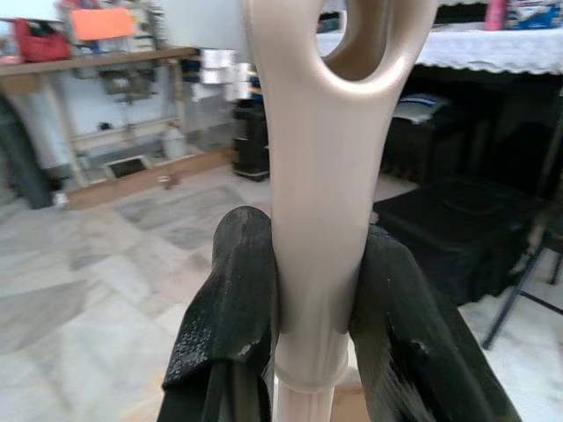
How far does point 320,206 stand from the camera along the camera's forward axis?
67mm

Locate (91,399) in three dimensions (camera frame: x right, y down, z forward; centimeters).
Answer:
(-48.7, 48.0, 90.3)

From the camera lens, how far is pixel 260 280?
71mm

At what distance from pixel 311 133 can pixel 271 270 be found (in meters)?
0.03

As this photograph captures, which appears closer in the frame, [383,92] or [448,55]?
[383,92]

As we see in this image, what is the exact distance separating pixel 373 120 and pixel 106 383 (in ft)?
3.61

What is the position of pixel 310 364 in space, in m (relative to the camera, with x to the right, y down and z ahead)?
(0.007, 0.040, 0.092)

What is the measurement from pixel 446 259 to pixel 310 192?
1.02 m

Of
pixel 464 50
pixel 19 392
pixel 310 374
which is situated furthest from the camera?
pixel 464 50

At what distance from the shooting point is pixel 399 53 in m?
0.06

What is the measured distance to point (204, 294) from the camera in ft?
0.23

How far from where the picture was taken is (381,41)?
0.216 ft

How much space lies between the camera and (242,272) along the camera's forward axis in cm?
7.1

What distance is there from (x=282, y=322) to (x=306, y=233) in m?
0.03

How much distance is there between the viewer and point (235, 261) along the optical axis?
7.4cm

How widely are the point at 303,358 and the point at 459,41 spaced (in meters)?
1.35

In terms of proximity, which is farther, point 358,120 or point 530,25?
point 530,25

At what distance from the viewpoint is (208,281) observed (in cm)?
7.8

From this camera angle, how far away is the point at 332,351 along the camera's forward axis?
0.09 m

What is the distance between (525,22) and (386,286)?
136.7 cm

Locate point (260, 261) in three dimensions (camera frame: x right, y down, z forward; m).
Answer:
(-0.005, 0.011, 0.076)

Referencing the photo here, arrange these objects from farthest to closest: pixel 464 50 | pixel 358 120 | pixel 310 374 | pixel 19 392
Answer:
pixel 464 50 > pixel 19 392 > pixel 310 374 > pixel 358 120
